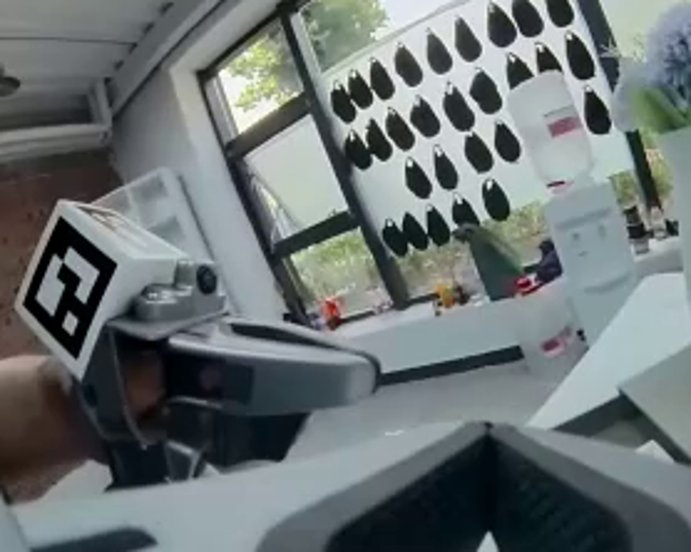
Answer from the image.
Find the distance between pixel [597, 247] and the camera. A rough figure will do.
49in
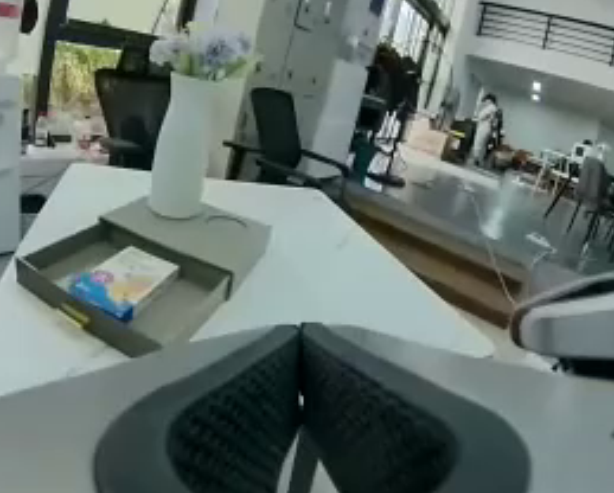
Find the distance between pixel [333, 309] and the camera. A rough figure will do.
22in
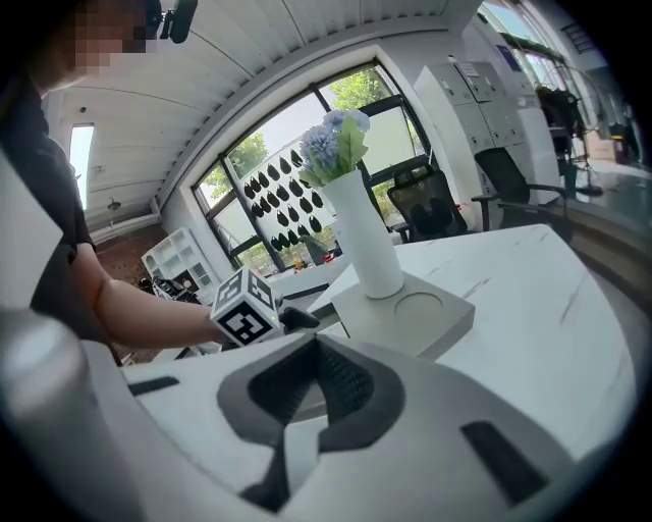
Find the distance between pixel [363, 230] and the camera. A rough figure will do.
10in
